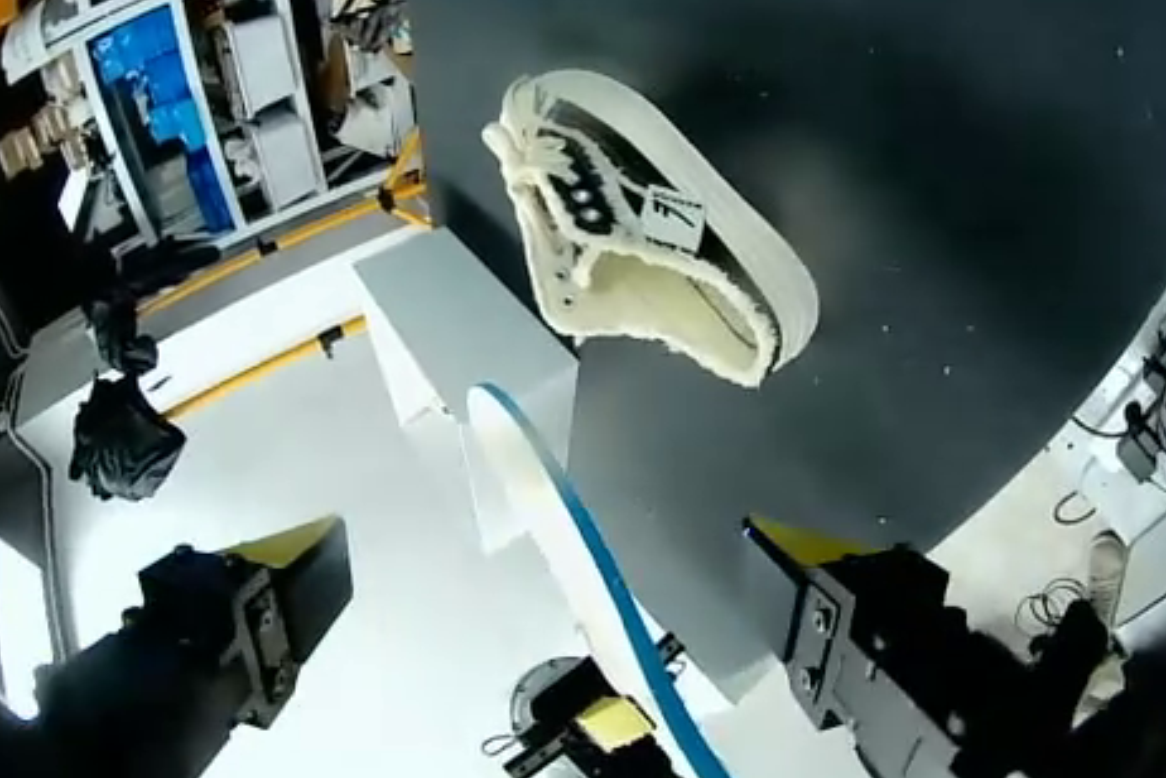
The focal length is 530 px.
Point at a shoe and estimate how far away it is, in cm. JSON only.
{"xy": [647, 246], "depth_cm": 25.7}
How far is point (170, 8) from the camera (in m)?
1.309
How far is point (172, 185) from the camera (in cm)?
230.0
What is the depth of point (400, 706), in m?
1.254
